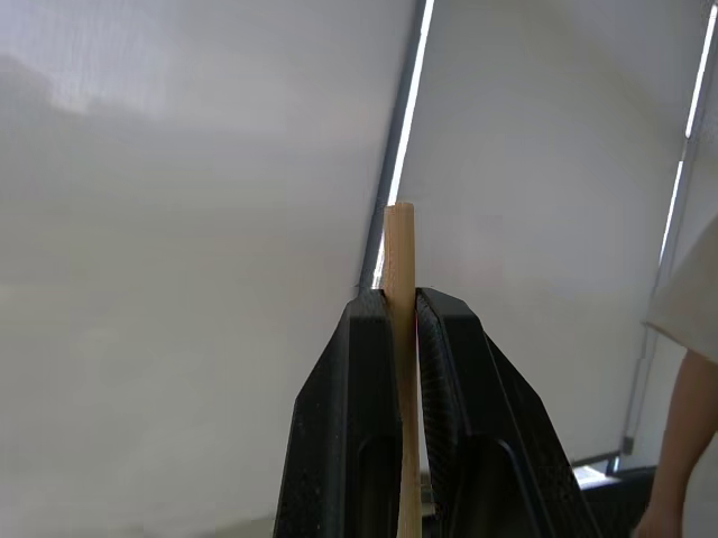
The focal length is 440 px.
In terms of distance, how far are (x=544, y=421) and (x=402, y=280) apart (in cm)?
4.4

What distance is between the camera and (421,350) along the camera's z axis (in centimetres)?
9.1

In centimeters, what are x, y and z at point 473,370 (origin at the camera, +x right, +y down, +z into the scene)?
(1.8, 1.5, 6.8)

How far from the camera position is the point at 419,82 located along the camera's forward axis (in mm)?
756

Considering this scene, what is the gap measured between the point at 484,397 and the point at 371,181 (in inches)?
27.63

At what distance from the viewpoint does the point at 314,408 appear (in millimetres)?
65

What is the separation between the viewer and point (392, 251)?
10.3 centimetres

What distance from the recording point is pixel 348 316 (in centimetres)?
8.2

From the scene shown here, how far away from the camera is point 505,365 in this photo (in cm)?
7.2

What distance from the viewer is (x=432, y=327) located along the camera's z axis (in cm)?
8.1

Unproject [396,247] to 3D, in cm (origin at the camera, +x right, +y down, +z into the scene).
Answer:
(0.9, -0.6, 10.3)

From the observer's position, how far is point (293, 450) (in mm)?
62

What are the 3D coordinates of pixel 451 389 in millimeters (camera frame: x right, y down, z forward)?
(14, 18, 66)

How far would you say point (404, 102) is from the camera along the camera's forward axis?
2.485 feet

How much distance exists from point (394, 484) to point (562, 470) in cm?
2.3
